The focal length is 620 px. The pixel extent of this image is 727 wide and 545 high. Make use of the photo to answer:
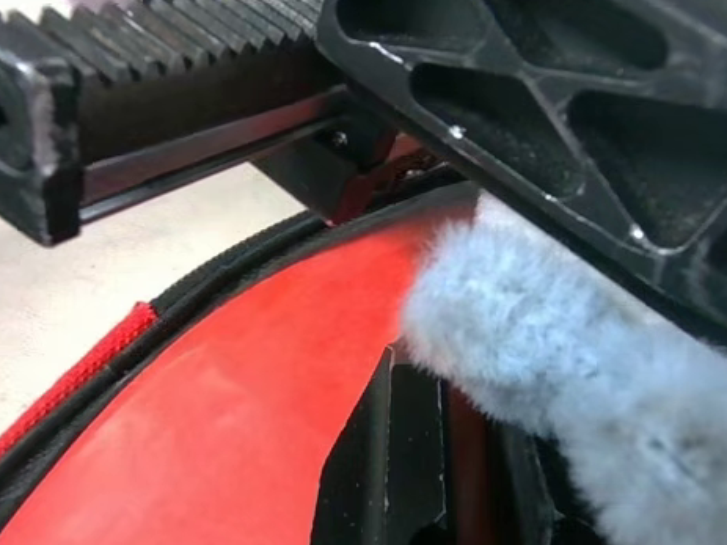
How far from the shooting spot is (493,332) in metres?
0.059

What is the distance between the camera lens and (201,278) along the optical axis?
0.393ft

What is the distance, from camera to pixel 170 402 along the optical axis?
4.15 inches

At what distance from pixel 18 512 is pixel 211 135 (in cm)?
7.8

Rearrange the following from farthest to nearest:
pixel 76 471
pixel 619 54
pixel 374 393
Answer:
pixel 76 471 → pixel 374 393 → pixel 619 54

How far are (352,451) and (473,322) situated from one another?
20mm

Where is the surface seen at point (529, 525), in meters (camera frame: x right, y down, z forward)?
(0.017, 0.025, 0.061)

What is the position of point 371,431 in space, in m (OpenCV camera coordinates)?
(0.001, 0.017, 0.068)

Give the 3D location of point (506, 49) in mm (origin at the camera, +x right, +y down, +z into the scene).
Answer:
(13, -20, 54)

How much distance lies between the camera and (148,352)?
114 mm

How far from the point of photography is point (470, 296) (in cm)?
6.0

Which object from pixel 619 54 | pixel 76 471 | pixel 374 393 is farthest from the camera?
pixel 76 471

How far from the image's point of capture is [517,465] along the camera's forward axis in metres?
0.063

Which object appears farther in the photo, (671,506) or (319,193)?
(319,193)

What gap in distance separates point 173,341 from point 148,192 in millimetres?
57

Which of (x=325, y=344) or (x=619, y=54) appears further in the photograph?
(x=325, y=344)

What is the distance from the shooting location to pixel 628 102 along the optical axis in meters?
0.052

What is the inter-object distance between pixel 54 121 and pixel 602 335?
2.11 inches

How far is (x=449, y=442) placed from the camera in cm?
6.4

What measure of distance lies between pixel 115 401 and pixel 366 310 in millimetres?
46

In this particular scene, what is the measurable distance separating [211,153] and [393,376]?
0.033m

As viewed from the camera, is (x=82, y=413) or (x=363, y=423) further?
(x=82, y=413)

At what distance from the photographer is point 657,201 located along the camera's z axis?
0.054m
